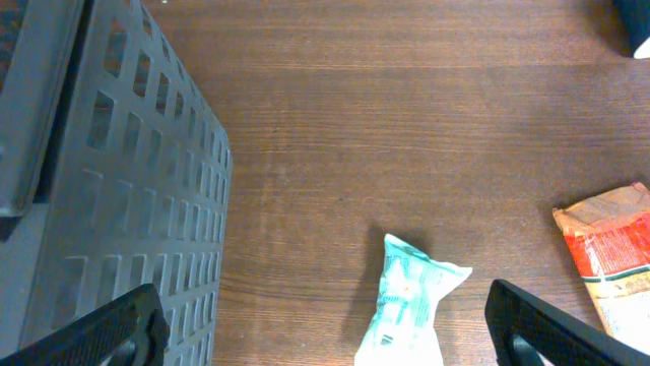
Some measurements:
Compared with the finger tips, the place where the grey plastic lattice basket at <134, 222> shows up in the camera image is higher.
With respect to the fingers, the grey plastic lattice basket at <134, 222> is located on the left.
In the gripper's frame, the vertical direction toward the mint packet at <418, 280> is down.
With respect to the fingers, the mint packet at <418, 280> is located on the right.
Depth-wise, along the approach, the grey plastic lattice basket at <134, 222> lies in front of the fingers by 8 cm.
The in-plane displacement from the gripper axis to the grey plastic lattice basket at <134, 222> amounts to 10 cm to the left and 2 cm down.
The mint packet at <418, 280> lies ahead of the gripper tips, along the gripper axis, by 17 cm.
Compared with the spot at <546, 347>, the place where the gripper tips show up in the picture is higher.
